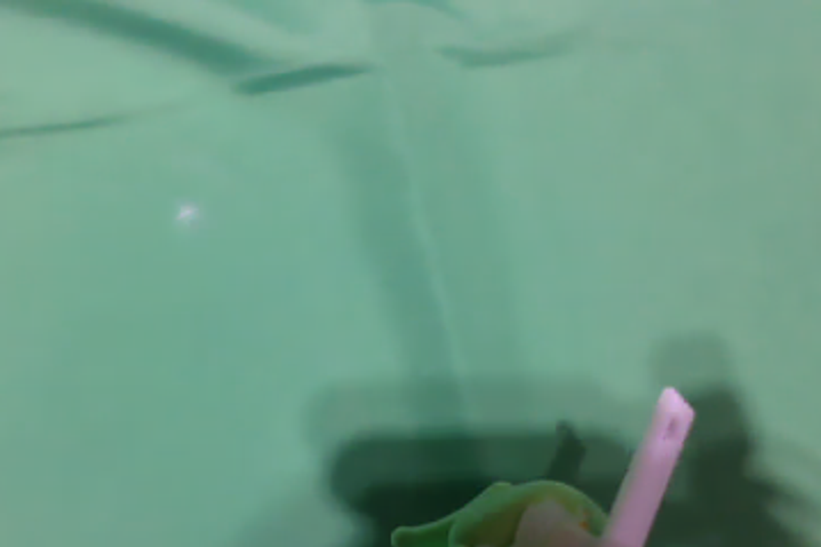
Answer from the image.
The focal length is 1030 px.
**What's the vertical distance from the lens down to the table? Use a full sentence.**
The camera is 339 millimetres above the table.

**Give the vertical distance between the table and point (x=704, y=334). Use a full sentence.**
Measured up from the table, point (x=704, y=334) is at 0 millimetres.

